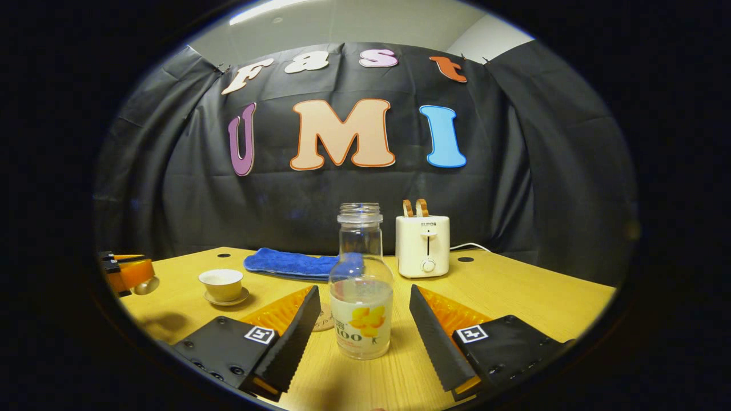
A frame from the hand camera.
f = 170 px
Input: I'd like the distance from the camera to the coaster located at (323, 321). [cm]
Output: 22.3
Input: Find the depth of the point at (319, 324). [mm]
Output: 211
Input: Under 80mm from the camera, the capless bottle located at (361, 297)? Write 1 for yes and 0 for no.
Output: 0
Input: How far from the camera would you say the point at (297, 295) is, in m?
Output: 0.114
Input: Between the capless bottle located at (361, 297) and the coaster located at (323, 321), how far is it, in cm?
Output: 16.2
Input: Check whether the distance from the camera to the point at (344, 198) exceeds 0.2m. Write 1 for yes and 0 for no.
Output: 1
